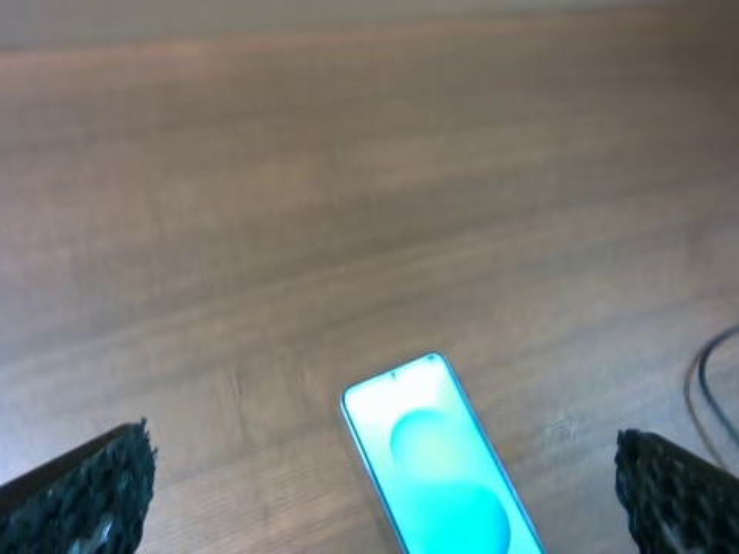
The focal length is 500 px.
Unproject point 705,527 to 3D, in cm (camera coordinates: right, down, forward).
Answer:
(5.0, 3.7, 7.0)

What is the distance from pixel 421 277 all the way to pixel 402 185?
78 mm

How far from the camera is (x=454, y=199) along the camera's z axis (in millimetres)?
377

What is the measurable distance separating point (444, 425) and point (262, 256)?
15.7 centimetres

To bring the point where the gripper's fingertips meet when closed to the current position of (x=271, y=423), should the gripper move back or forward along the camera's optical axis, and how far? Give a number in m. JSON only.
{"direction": "forward", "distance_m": 0.188}

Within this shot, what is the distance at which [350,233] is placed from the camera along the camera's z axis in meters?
0.349

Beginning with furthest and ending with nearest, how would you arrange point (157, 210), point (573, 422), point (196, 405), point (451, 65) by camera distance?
point (451, 65)
point (157, 210)
point (573, 422)
point (196, 405)

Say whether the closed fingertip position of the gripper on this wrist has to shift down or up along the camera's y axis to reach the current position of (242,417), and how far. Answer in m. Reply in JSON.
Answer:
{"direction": "down", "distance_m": 0.045}

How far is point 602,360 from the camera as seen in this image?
1.086 feet

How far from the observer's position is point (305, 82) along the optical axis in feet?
1.346

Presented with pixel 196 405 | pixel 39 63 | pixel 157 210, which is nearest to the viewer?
pixel 196 405

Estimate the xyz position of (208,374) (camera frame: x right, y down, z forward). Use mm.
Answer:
(-92, 56, 291)

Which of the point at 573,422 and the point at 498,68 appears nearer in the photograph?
the point at 573,422

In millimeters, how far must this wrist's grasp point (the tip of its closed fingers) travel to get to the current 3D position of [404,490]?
192

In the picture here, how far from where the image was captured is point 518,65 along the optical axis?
1.519 feet

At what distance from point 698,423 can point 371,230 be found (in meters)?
0.256

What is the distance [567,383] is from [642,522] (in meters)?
0.244

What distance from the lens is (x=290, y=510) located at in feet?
0.866

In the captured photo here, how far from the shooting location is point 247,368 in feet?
0.970

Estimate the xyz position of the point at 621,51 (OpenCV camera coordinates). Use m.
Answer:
(0.260, -0.233, 0.500)

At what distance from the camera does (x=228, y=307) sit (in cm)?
31.2

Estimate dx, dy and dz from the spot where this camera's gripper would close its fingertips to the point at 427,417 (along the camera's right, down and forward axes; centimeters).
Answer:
(3.0, 4.7, 19.2)

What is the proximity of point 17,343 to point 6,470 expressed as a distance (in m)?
0.068

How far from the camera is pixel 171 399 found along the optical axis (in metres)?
0.282

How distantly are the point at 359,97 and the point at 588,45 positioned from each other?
0.262m

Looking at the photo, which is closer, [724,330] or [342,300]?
[342,300]

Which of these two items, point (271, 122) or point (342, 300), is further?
point (271, 122)
